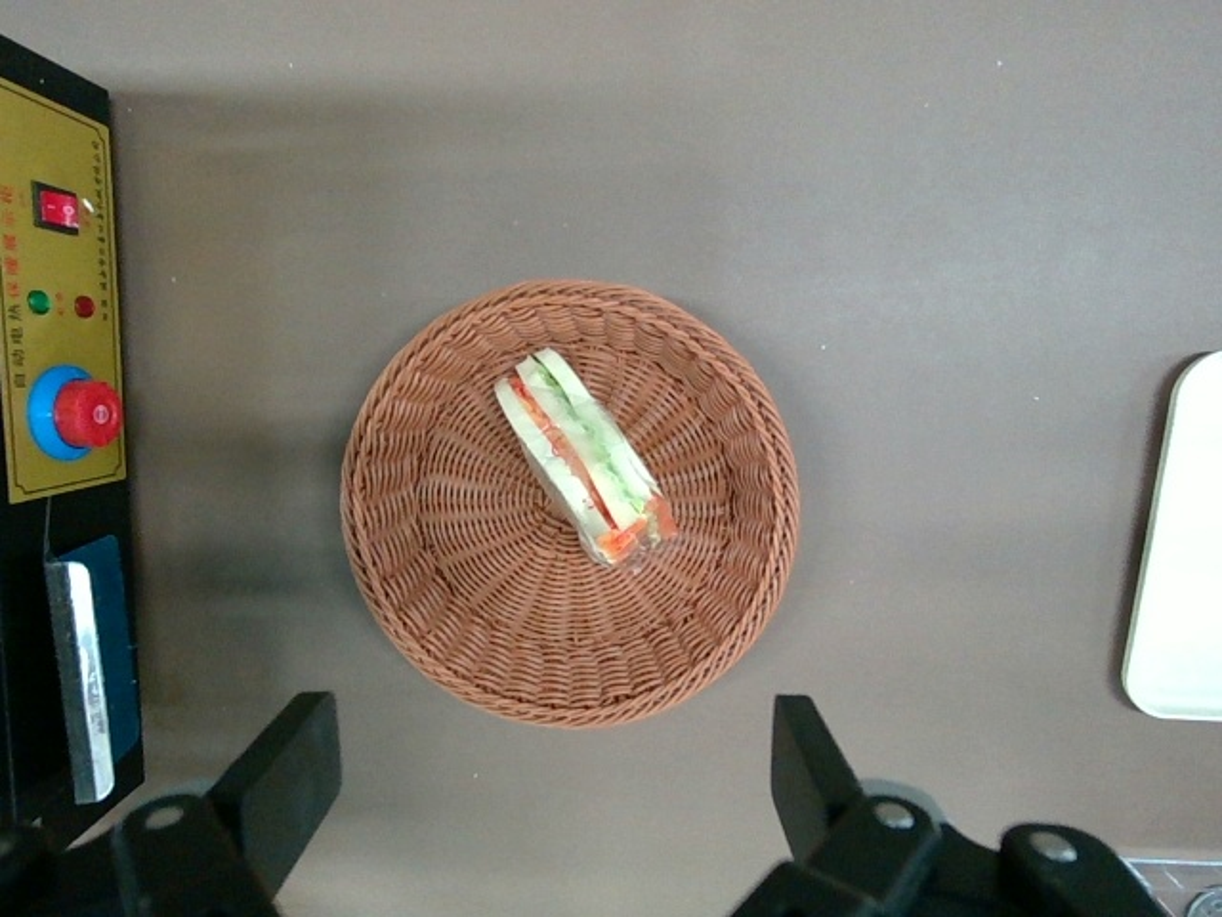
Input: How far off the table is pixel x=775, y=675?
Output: approximately 0.0 cm
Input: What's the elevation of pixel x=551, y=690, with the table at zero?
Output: approximately 3.8 cm
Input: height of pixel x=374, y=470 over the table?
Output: approximately 4.2 cm
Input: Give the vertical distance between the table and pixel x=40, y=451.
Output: approximately 10.0 cm
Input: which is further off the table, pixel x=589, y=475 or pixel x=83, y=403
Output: pixel x=589, y=475
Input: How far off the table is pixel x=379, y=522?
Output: approximately 3.7 cm
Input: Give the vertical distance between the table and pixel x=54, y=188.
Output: approximately 6.7 cm
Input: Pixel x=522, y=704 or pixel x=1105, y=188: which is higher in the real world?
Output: pixel x=522, y=704
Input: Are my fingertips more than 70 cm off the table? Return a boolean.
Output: false
